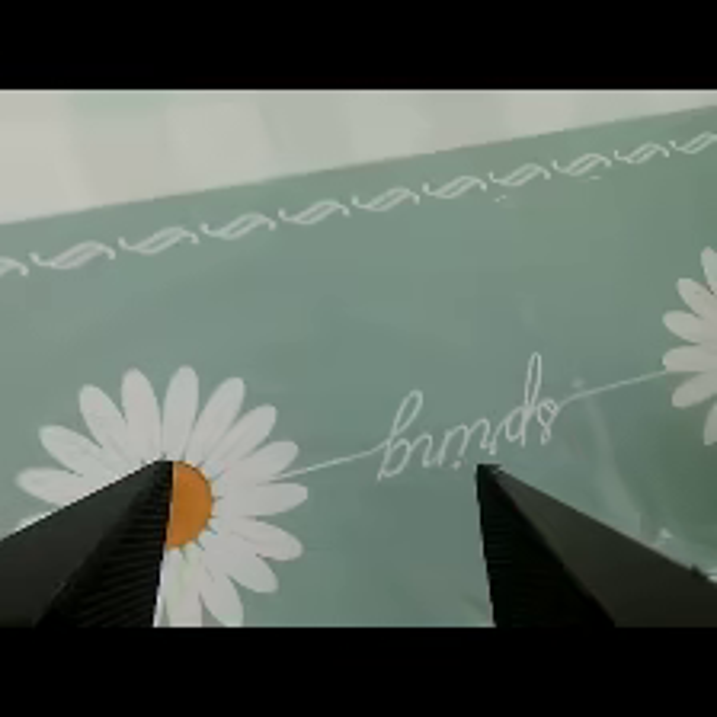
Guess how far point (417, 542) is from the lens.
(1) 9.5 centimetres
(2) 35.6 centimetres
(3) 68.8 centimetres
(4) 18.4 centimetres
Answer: 2
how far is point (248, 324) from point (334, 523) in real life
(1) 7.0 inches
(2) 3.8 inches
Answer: 2
